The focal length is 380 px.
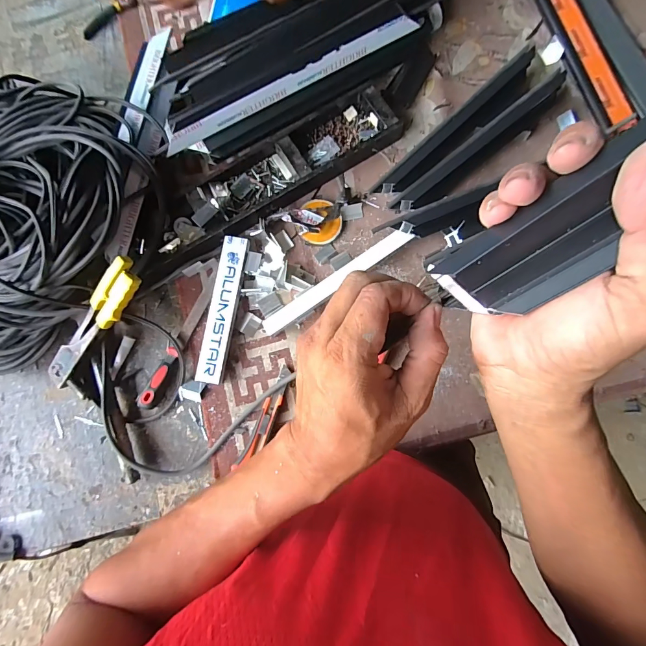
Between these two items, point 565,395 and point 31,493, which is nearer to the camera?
point 565,395

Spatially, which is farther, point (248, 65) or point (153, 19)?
point (153, 19)

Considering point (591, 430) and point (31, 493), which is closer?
point (591, 430)

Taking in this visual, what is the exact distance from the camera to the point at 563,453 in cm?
20.9

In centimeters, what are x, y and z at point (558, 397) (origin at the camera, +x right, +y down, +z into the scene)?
(11.9, 3.7, 19.1)

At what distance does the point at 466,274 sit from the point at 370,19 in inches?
24.71

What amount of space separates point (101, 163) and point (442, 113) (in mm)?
564

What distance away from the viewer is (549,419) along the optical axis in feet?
0.656

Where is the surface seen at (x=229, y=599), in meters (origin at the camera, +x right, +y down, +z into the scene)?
(-0.052, 0.153, 0.210)

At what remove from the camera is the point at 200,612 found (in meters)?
0.205

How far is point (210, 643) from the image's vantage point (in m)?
0.182

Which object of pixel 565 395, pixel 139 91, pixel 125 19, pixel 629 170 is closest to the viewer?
pixel 629 170

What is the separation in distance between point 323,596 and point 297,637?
3.0cm

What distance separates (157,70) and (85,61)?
0.622ft

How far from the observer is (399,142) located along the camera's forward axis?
0.673 m

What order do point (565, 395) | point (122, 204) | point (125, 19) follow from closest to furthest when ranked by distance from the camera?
point (565, 395), point (122, 204), point (125, 19)

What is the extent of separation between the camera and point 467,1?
69.9cm

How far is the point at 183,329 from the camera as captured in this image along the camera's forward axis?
636 mm

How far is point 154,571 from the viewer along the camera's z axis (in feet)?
0.881

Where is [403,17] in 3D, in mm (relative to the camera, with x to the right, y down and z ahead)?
(124, -474, 589)

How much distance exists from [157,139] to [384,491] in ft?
2.128

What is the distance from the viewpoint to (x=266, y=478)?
26.2 cm

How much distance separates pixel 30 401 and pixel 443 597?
68.7cm
